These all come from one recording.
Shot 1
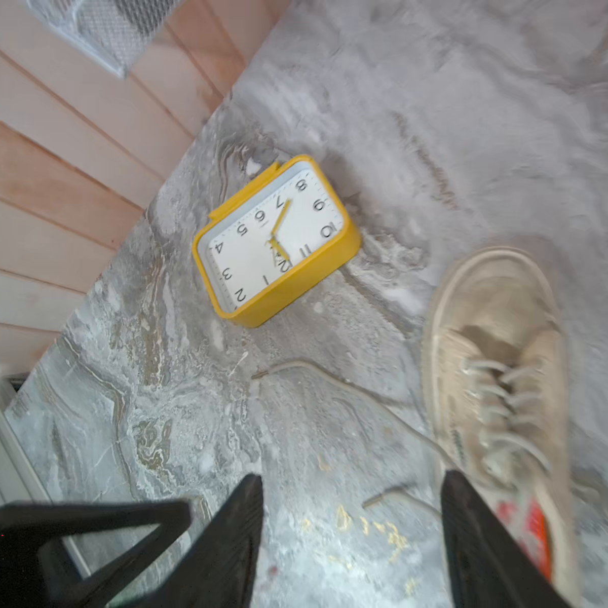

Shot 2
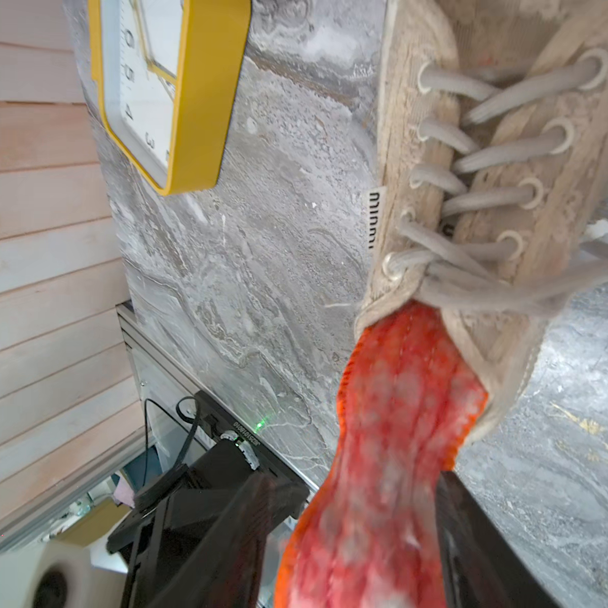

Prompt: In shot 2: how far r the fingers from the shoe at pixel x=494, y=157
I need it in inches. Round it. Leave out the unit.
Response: 4

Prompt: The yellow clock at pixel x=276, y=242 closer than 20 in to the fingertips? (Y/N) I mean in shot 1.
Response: Y.

